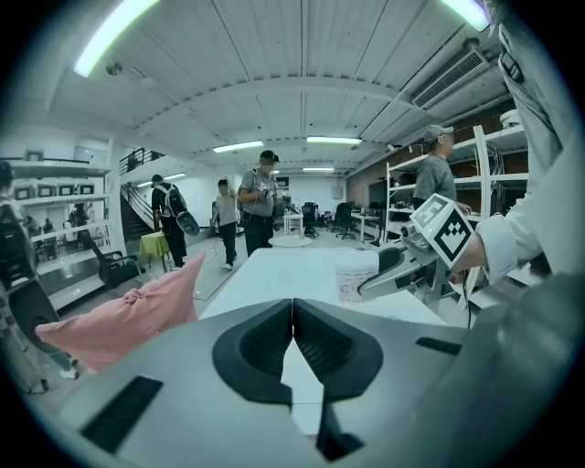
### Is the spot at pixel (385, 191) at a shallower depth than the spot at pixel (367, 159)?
yes

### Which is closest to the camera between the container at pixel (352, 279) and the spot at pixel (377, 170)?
the container at pixel (352, 279)

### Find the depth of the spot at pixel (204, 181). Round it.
4.8 m

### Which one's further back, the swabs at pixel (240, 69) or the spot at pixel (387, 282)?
no swabs in view

